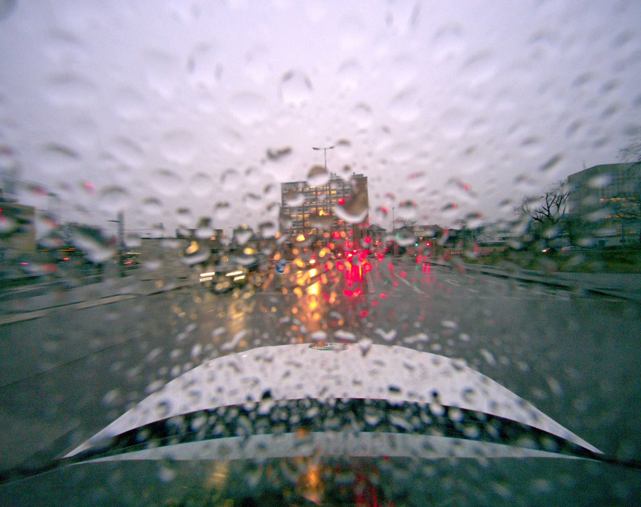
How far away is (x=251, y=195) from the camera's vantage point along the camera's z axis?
10013 millimetres

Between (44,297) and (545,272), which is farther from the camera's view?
(545,272)

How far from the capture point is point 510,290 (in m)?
9.06

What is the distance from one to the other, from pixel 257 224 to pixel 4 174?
728 cm

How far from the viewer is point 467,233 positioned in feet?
182

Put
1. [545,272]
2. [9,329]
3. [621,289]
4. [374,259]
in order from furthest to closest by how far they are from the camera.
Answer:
[374,259] → [545,272] → [621,289] → [9,329]

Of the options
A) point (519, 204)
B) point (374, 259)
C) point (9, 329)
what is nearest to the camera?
point (9, 329)

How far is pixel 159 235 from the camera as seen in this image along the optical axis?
654 inches

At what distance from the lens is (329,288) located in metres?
10.3

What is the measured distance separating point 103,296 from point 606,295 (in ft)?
61.8

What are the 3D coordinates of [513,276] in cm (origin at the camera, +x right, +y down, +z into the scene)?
(1036, 132, 1316)

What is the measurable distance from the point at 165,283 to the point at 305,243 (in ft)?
40.0

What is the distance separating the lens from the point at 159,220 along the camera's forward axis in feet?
54.5

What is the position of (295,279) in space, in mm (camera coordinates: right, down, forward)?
(-1299, 1181, 10523)

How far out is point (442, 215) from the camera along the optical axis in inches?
1558

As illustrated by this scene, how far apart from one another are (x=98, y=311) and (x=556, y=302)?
13689mm

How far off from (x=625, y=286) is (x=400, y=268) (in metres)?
33.5

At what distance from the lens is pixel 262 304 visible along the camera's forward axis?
10.1 metres

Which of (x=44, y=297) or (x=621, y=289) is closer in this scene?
(x=621, y=289)

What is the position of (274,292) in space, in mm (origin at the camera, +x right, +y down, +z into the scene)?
(-2162, 1709, 10335)

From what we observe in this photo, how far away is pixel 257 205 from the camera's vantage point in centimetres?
1030

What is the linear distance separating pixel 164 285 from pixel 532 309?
1951 centimetres
